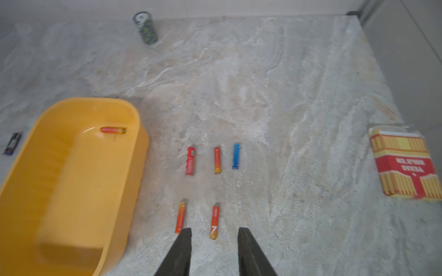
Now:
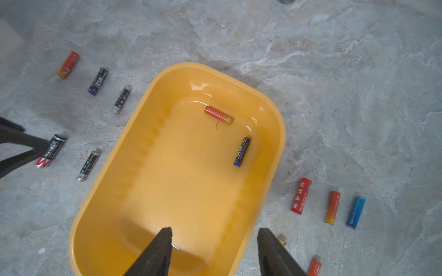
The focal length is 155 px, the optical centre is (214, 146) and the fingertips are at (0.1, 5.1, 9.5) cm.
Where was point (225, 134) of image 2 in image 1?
[122, 141]
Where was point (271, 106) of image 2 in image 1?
[127, 104]
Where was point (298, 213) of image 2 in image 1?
[190, 175]
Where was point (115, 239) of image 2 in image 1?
[34, 264]
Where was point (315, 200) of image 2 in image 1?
[205, 161]
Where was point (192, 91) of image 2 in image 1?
[86, 121]
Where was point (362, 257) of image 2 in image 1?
[253, 188]
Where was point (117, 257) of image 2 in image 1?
out of view
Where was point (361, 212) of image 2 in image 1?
[240, 154]
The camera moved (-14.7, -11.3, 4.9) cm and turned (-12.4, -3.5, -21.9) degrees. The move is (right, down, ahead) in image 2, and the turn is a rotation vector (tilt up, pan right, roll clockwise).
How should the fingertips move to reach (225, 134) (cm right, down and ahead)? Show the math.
Same point in image 1: (122, 141)
Lens distortion: small
With the camera's turn undone = (122, 141) rotated by (12.4, 3.5, 21.9) degrees = (145, 75)
Shift in x = 145 - 225 = -80 px
Pixels from centre = 145 - 214 = -69 px
Depth = (focal length * move right - pixels from centre * move ahead) / shift = (155 * (-14.7) - (-69) * 4.9) / (-80) = (-2278.5 - (-338.1)) / (-80) = -1940.4 / (-80) = 24.3 cm
Right of the camera ≈ 1.8 cm
Down from the camera ≈ -1.7 cm
From the fingertips = (right, down, depth) - fingertips = (1.8, -1.7, 24.3) - (0.1, 5.1, 9.5) = (1.7, -6.8, 14.8) cm
Would the fingertips close on that exact spot? no
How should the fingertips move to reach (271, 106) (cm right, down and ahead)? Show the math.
Same point in image 1: (127, 104)
Lens distortion: small
With the camera's turn undone = (127, 104) rotated by (12.4, 3.5, 21.9) degrees = (160, 36)
Shift in x = 160 - 271 = -111 px
Pixels from centre = 160 - 214 = -54 px
Depth = (focal length * move right - pixels from centre * move ahead) / shift = (155 * (-14.7) - (-54) * 4.9) / (-111) = (-2278.5 - (-264.6)) / (-111) = -2013.9 / (-111) = 18.1 cm
Right of the camera ≈ 6.8 cm
Down from the camera ≈ -4.4 cm
From the fingertips = (right, down, depth) - fingertips = (6.8, -4.4, 18.1) - (0.1, 5.1, 9.5) = (6.7, -9.5, 8.6) cm
Would the fingertips close on that exact spot? no
